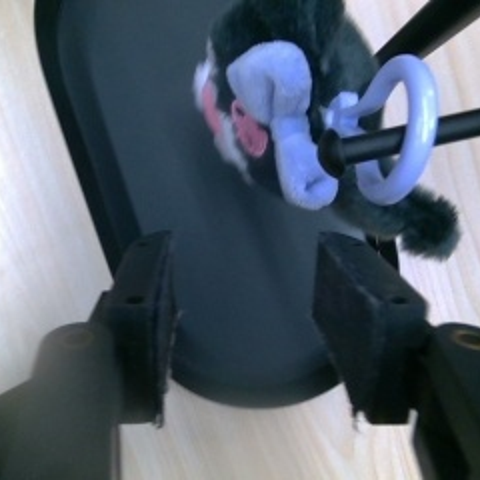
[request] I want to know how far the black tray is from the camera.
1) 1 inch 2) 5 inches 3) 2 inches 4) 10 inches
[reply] 4)
